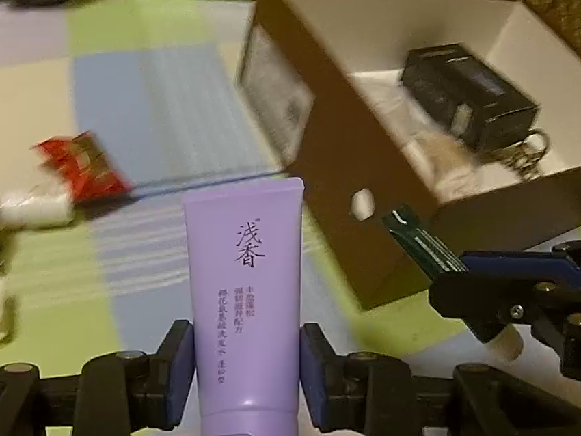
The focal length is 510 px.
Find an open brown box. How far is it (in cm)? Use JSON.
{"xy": [341, 168], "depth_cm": 32.7}
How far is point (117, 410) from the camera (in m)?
0.079
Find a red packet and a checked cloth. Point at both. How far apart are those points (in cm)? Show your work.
Red packet: at (81, 168), depth ≈ 33.2 cm
Checked cloth: at (122, 96), depth ≈ 42.3 cm
Gap in the image plane ≈ 7.0 cm
Depth gap = 42.3 - 33.2 = 9.1 cm
Total distance = √(gap in the image plane² + depth gap²) = √(7.0² + 9.1²) = 11.5 cm
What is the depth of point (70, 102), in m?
0.407
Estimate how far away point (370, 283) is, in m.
0.321
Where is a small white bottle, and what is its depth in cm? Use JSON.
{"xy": [37, 209], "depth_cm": 31.8}
